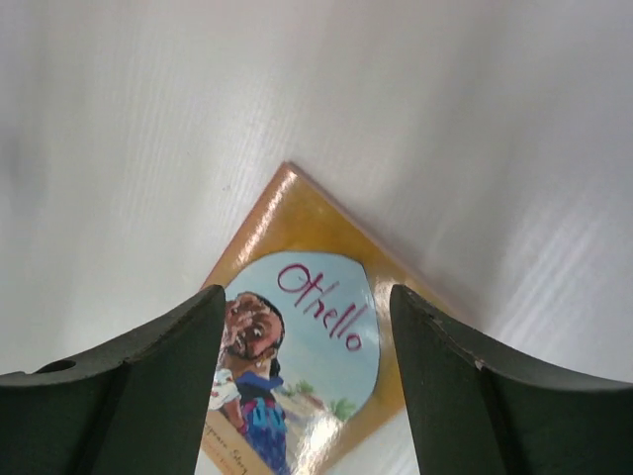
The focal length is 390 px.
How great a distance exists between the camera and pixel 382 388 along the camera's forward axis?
0.21 m

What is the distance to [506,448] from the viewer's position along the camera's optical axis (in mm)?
63

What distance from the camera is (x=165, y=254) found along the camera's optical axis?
253mm

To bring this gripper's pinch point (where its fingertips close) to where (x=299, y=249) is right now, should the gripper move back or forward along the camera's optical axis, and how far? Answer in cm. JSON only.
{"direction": "forward", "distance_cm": 6.2}

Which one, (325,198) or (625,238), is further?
(325,198)

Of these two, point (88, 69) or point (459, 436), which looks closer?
point (459, 436)

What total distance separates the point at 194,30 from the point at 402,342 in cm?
19.4

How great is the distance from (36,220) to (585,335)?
0.37 m

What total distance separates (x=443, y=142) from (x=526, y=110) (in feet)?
0.11

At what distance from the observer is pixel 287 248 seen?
0.21m

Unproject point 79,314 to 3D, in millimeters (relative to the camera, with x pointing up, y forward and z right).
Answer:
(-58, 303, -187)

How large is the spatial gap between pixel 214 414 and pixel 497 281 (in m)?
0.20

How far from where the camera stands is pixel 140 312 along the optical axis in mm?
275

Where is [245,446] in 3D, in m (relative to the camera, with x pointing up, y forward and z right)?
(-0.138, 0.257, -0.047)

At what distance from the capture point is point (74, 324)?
1.012ft

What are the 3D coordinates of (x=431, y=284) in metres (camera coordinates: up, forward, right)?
(-0.021, 0.189, 0.056)

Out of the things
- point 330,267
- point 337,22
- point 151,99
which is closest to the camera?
point 337,22

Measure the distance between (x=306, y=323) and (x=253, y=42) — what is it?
0.501ft

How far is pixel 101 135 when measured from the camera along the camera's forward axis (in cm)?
25.2

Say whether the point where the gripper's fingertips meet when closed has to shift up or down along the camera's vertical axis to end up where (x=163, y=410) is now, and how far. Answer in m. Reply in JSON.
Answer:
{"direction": "down", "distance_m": 0.019}

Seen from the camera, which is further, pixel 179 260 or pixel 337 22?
pixel 179 260

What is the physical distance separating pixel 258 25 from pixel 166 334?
166 mm

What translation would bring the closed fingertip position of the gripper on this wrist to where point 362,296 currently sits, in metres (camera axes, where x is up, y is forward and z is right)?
(-0.009, 0.054, 0.028)

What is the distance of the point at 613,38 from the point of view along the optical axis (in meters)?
0.14

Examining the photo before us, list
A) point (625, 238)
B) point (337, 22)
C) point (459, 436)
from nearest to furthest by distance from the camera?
point (459, 436) < point (625, 238) < point (337, 22)

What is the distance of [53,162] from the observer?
276mm

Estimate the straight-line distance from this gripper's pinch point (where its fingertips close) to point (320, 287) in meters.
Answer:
0.06
